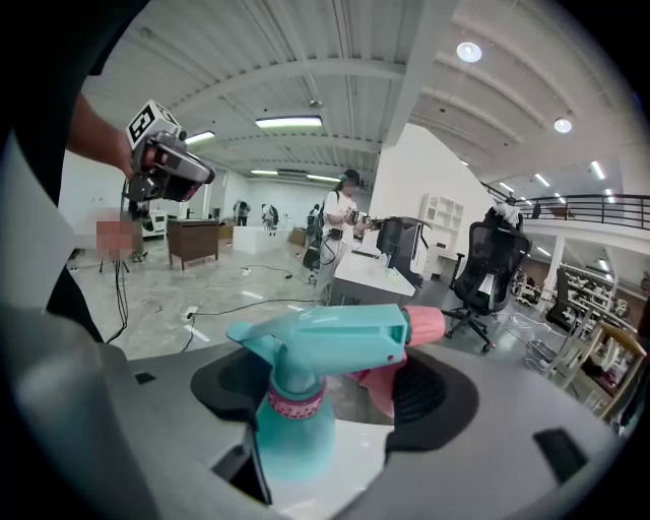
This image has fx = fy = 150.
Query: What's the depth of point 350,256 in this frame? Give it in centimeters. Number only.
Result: 132.4
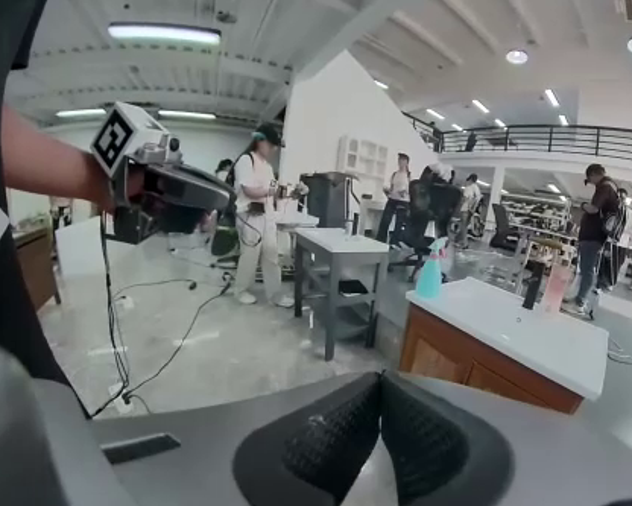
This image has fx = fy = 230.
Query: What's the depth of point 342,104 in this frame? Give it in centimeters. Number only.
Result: 390.9
